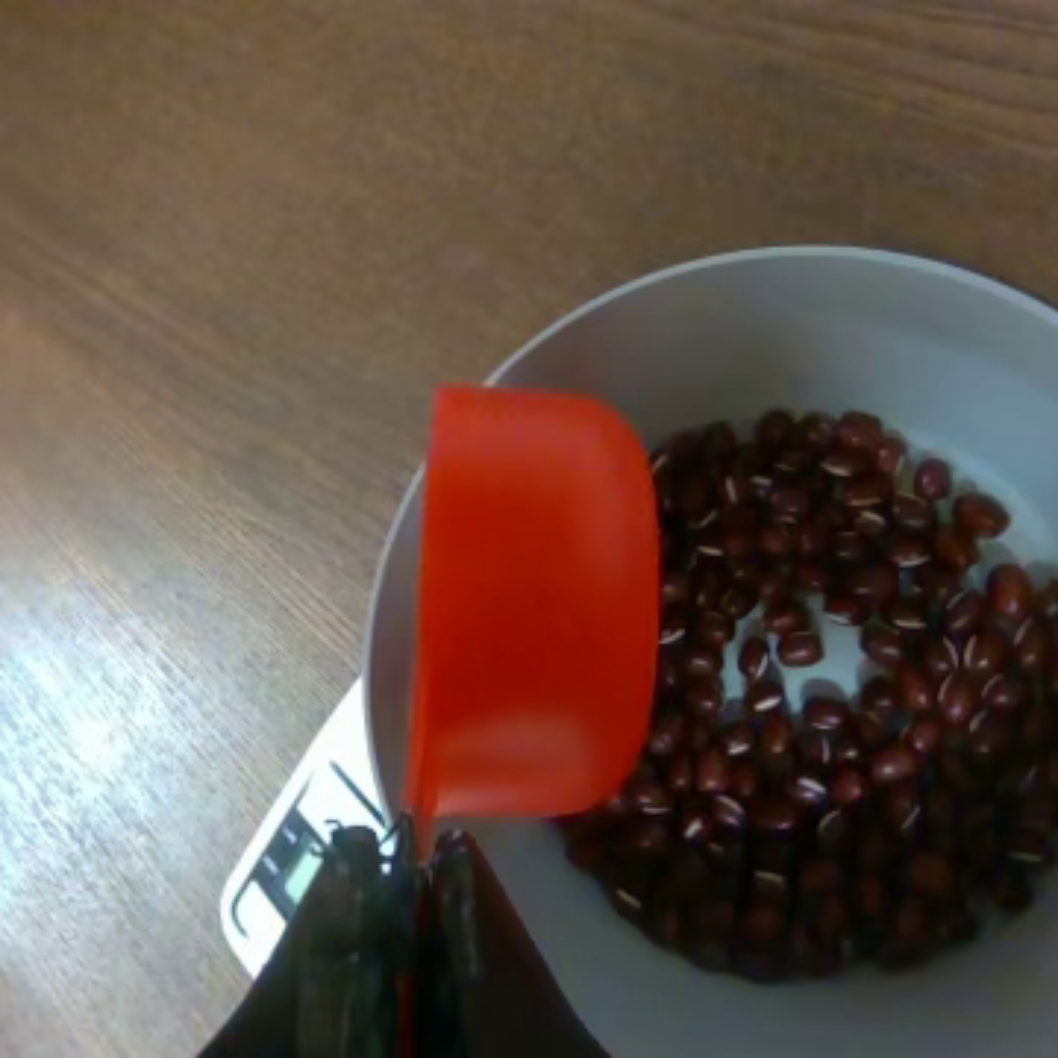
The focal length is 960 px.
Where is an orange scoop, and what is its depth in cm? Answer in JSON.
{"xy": [536, 603], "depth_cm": 10.7}
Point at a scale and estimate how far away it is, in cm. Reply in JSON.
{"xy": [327, 797], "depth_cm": 23.6}
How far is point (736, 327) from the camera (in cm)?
15.5
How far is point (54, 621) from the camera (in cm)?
33.4
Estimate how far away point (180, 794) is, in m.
0.288
